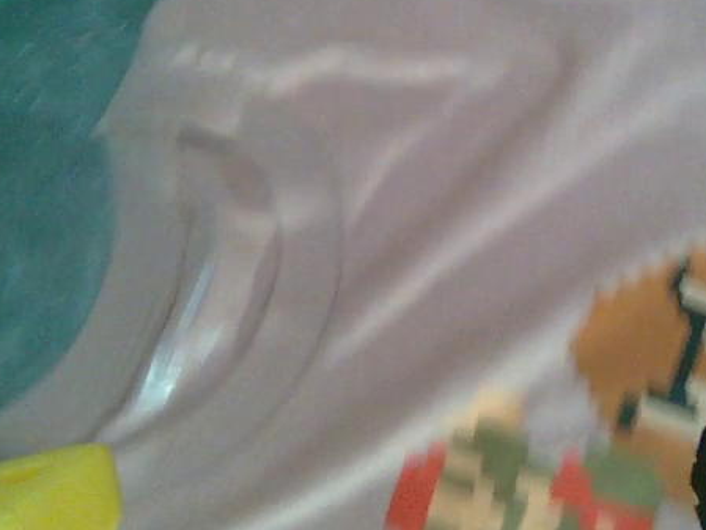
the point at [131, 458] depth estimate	23.9 centimeters
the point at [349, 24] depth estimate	22.0 centimeters
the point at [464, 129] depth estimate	22.1 centimeters
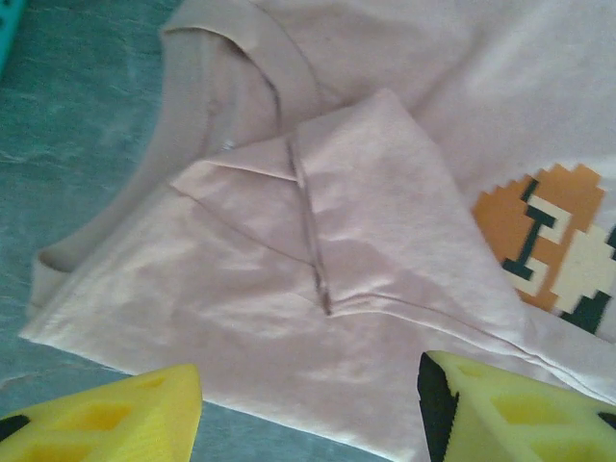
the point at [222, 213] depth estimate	20.6 centimeters
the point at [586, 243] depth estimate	23.1 centimeters
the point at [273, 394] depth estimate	21.6 centimeters
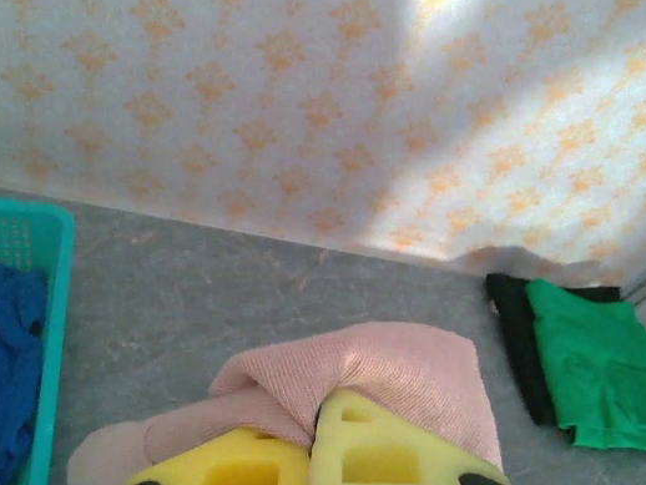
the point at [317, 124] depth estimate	64.9 centimeters
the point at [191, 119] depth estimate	63.2 centimeters
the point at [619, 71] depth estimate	61.9 centimeters
